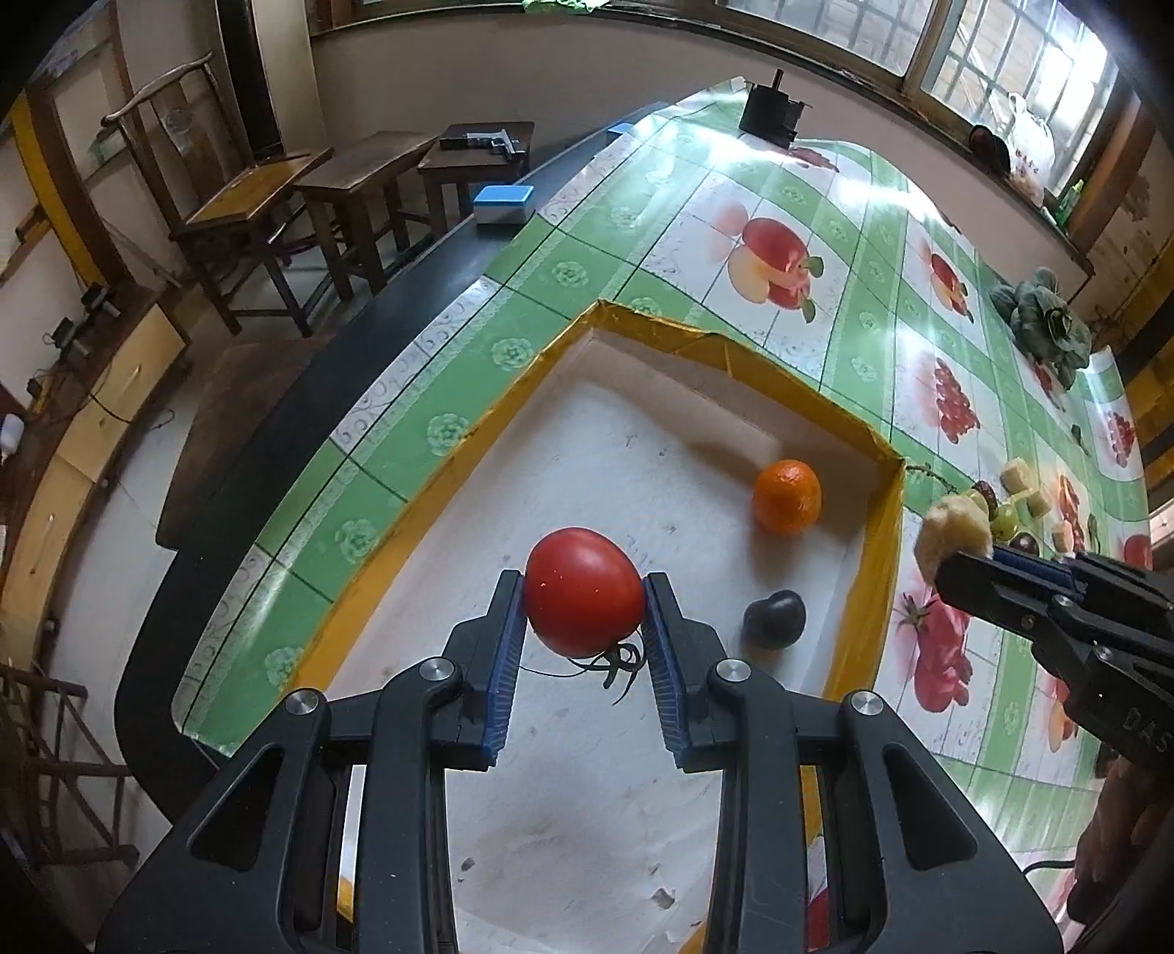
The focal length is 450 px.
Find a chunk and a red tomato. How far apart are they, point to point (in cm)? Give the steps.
Chunk: pixel (951, 533), depth ≈ 11.2 cm
Red tomato: pixel (584, 600), depth ≈ 10.5 cm
Gap in the image plane ≈ 12.2 cm
Depth gap = 11.2 - 10.5 = 0.7 cm
Distance = √(gap in the image plane² + depth gap²) = √(12.2² + 0.7²) = 12.2 cm
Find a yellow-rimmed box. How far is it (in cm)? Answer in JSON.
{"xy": [470, 456], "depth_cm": 18.6}
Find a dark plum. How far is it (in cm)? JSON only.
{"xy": [773, 618], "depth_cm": 17.6}
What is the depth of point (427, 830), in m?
0.044
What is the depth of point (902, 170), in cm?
78.4
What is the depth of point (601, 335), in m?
0.242
